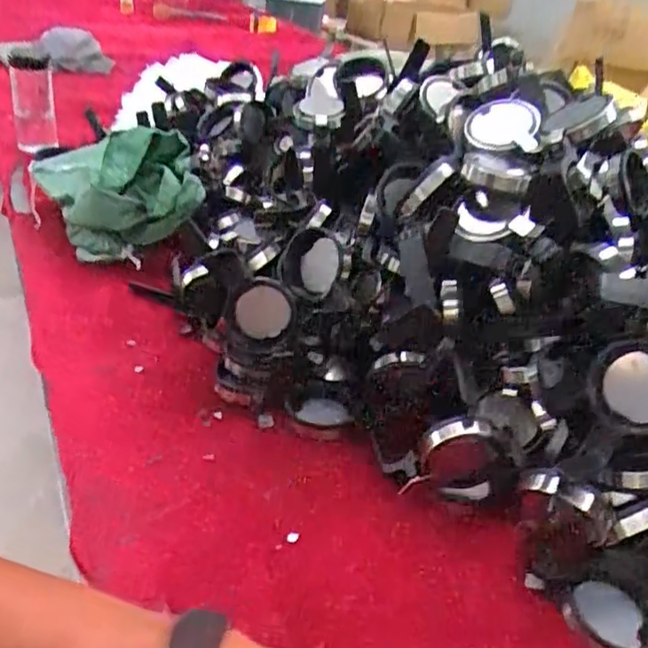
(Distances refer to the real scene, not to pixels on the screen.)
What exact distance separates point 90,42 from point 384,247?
1099 mm

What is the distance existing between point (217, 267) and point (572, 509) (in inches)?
16.10

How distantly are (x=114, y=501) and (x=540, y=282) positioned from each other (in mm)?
589

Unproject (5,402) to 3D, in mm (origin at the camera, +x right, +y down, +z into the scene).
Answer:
(-896, 221, 1774)

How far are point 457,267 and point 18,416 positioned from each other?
5.161ft

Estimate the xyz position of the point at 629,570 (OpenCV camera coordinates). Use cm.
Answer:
(22.4, 18.0, 46.1)

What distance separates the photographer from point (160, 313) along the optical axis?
0.725m

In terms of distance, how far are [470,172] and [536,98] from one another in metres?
0.142

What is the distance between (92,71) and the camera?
1383 millimetres

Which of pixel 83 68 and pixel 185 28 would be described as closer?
pixel 83 68

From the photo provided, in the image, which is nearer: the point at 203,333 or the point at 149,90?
the point at 203,333

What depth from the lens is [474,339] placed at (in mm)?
591

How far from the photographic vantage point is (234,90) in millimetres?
999

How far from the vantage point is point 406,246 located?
0.593 m

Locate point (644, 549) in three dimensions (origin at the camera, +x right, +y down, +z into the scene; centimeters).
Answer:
(23.6, 16.6, 46.4)

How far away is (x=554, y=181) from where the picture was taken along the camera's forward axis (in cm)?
52.1

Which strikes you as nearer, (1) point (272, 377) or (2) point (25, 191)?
(1) point (272, 377)

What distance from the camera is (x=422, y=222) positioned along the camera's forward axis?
1.936ft

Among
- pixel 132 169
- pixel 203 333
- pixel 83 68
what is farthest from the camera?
pixel 83 68

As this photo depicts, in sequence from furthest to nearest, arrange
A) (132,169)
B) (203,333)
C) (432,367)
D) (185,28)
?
(185,28) → (132,169) → (203,333) → (432,367)

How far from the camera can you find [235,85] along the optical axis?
1006 millimetres

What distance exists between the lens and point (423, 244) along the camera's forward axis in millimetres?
585

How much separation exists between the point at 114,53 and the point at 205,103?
0.661 meters
